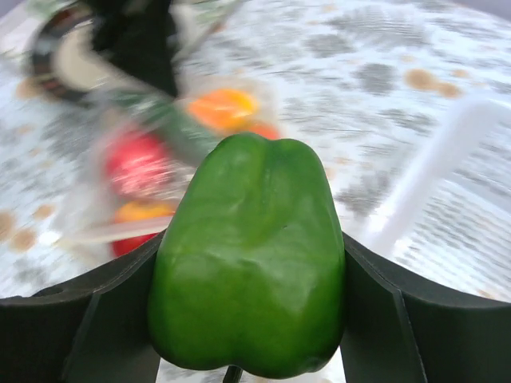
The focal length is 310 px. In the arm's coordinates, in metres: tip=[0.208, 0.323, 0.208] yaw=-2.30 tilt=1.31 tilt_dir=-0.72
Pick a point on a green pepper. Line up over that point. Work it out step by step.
Green pepper: pixel (247, 290)
Going straight down, the gripper lands at: (252, 235)
Gap right in the picture ~ 0.002 m
Gap up in the picture ~ -0.032 m
Picture right, in the arm's axes = (cos(yaw), sin(yaw)) = (cos(-2.30), sin(-2.30)) = (-0.666, -0.746)
Picture up, in the arm's axes = (-sin(yaw), cos(yaw)) = (0.746, -0.666)
Move = gap right * picture right + gap up * picture up = 0.002 * (-0.666, -0.746) + (-0.032) * (0.746, -0.666) = (-0.025, 0.020) m
Goal = tip + move = (0.208, 0.323) + (-0.025, 0.020) = (0.183, 0.343) m
Length of the move = sqrt((-0.025)**2 + 0.020**2) = 0.032 m
Lined up to begin with (within 0.02 m)? 0.032 >= 0.02, so no
